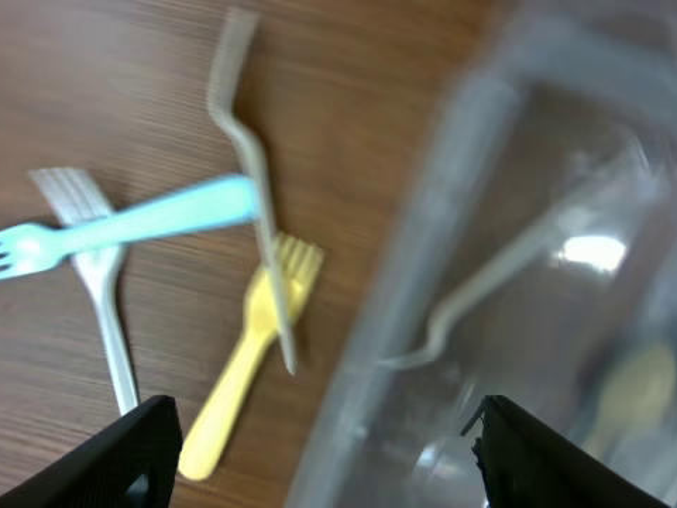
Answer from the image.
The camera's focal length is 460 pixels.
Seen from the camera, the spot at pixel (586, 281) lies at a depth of 23.0 centimeters.
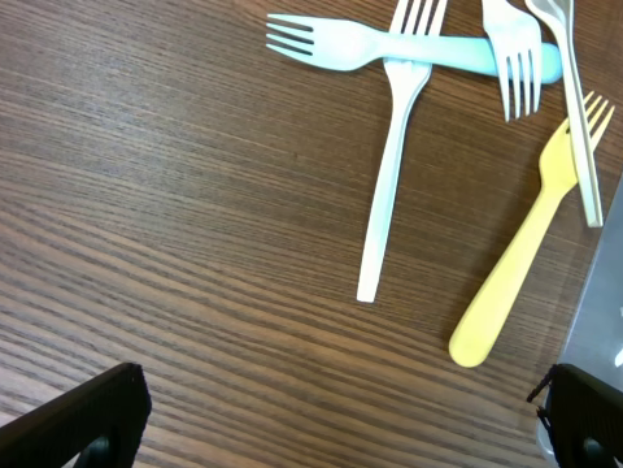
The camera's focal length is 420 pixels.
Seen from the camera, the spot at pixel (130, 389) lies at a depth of 9.3 centimeters.
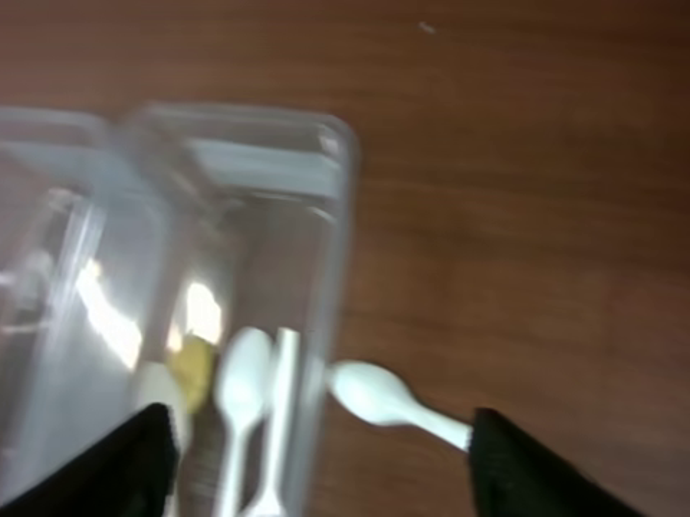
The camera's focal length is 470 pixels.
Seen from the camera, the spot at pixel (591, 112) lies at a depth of 33.0 centimeters.
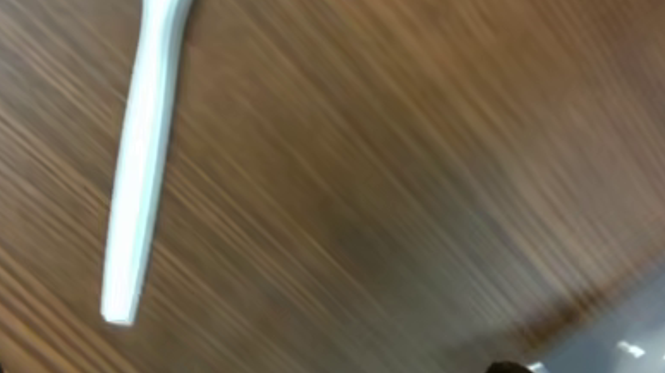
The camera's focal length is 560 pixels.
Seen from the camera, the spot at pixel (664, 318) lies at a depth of 21.0 centimeters.
